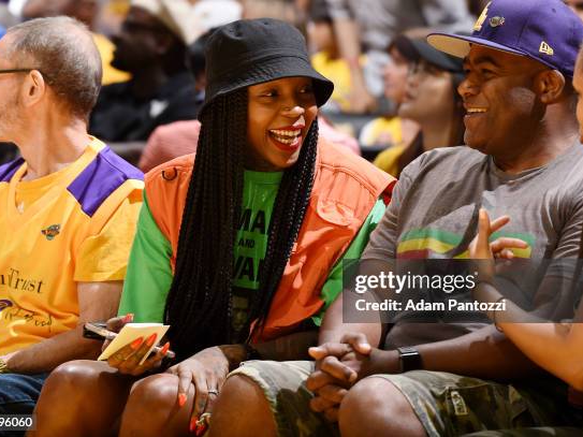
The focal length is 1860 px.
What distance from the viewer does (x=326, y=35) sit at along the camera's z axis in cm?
1172

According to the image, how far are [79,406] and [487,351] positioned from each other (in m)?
1.21

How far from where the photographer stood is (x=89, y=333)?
212 inches

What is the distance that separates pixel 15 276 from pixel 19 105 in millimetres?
691

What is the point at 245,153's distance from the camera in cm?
585

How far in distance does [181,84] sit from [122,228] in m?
3.92

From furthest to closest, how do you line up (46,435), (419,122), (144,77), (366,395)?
(144,77) → (419,122) → (46,435) → (366,395)

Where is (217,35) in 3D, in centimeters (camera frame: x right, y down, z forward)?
(-23, -57, 579)

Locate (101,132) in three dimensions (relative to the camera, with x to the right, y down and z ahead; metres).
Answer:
(-1.04, -0.47, 10.12)

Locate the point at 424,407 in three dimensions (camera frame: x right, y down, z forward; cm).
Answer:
(32, 46, 450)

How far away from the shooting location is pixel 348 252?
18.6ft

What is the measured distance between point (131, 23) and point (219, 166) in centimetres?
480

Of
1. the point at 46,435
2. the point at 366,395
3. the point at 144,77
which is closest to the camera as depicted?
the point at 366,395

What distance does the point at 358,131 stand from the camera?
33.1ft

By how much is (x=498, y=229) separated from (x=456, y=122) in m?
3.48

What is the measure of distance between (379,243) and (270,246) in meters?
0.43

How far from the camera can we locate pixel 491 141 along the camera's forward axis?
5191mm

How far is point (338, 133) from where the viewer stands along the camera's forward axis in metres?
8.43

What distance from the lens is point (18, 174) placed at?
21.8 ft

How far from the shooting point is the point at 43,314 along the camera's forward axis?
6.18 meters

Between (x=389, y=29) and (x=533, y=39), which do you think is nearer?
(x=533, y=39)

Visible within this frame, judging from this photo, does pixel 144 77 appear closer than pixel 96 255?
No
